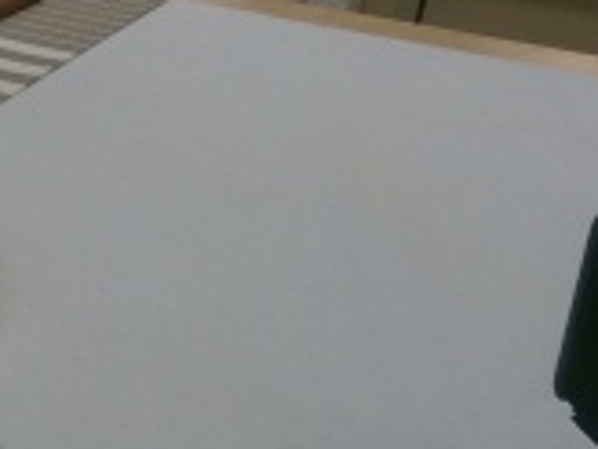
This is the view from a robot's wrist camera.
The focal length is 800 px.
How far into the scene is point x=206, y=213, counting from the camera, in inches? Round it. Format: JSON Answer: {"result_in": 11}
Guess how far point x=588, y=107 is from the lens. Use inches. Round it. Format: JSON Answer: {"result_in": 16}
Camera-to-point x=34, y=312 range, in inches? Round it. Format: JSON Answer: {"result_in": 8}
